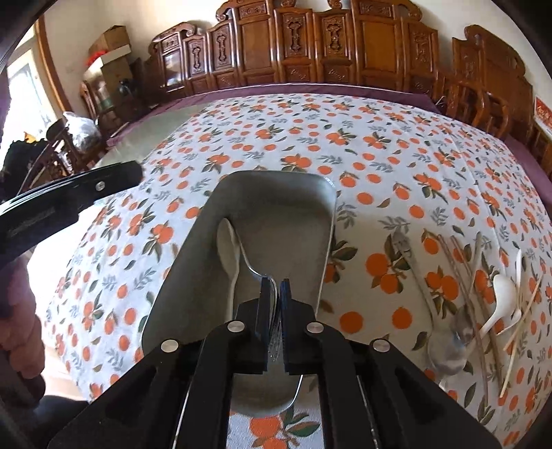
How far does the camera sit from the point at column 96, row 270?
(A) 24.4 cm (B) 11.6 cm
A
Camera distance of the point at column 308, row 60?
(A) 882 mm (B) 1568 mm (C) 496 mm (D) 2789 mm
A
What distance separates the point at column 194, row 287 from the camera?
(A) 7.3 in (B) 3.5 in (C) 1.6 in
A
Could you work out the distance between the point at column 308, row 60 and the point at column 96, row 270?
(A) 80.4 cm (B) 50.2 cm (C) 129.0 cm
C
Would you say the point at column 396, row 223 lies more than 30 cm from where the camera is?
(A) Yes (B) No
B
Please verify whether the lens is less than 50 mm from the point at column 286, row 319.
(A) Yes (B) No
B
